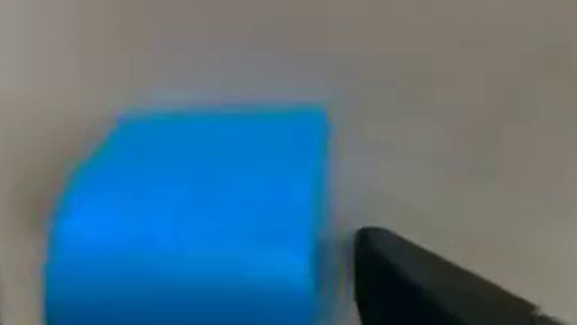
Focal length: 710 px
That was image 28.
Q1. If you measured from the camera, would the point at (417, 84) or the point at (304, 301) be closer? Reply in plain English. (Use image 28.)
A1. That's the point at (304, 301).

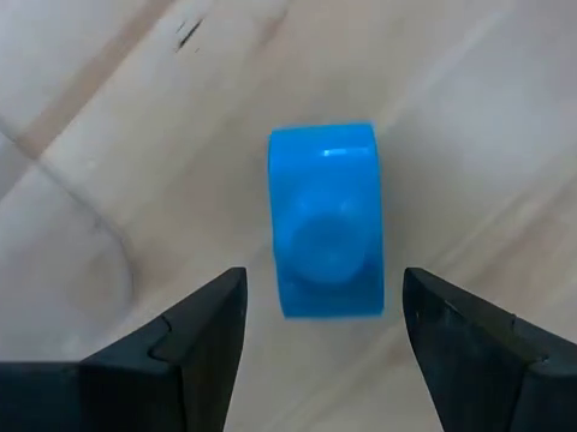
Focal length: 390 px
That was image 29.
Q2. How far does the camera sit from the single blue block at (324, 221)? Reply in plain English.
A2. Looks like 9.5 centimeters.

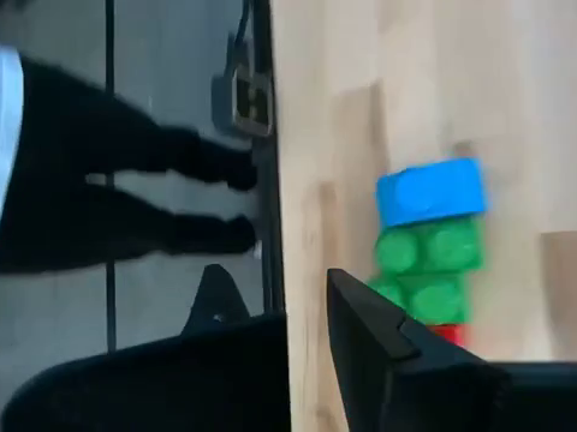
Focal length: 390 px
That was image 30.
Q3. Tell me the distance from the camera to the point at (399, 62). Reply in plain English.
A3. About 28.3 centimeters from the camera.

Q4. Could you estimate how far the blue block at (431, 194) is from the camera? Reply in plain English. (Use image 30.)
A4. Maybe 22.6 centimeters.

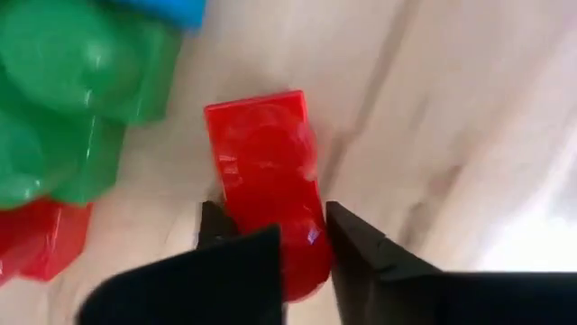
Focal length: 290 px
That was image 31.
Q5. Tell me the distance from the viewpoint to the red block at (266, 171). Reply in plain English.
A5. 9.0 centimeters or so.

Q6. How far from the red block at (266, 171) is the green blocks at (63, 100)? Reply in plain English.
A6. Looks like 5.7 centimeters.

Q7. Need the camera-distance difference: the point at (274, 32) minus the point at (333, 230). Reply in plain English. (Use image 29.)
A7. The point at (274, 32) sits 4.7 centimeters further back.

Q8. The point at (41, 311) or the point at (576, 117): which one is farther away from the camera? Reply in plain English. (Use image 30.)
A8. The point at (41, 311) is more distant.

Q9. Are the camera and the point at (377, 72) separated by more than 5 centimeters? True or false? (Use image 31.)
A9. true

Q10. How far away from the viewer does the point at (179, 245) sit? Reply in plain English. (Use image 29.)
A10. Around 15.7 centimeters.

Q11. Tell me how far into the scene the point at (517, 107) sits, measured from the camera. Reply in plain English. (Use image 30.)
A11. It's 24.0 centimeters away.

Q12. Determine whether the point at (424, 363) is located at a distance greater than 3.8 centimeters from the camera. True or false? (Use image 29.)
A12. true

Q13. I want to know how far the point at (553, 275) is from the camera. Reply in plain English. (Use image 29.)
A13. The depth is 14.3 centimeters.

